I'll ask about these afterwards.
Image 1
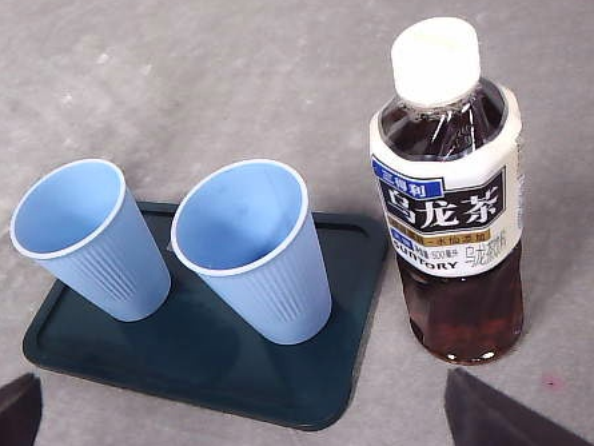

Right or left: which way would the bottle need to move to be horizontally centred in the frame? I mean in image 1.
left
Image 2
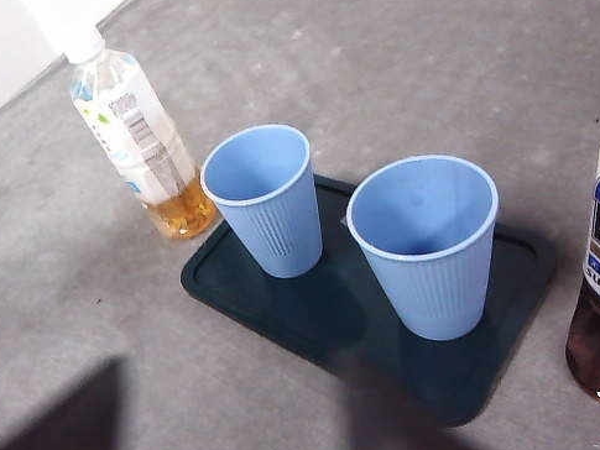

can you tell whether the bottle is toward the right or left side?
left
